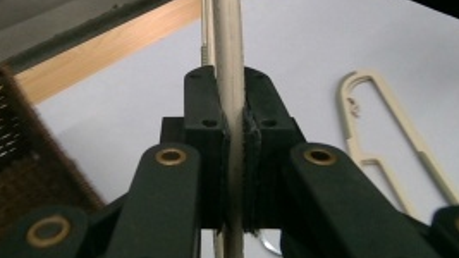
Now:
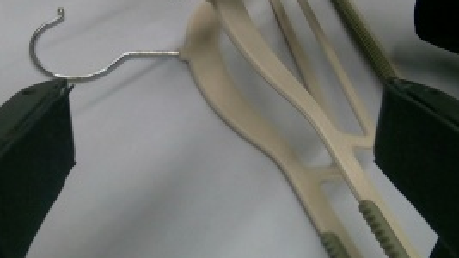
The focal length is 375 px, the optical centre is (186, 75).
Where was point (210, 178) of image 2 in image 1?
out of view
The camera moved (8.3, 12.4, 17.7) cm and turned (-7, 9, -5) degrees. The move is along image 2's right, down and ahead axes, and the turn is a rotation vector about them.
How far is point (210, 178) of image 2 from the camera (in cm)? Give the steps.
Match in image 1: out of view, so can't triangulate
Depth: about 16.2 cm
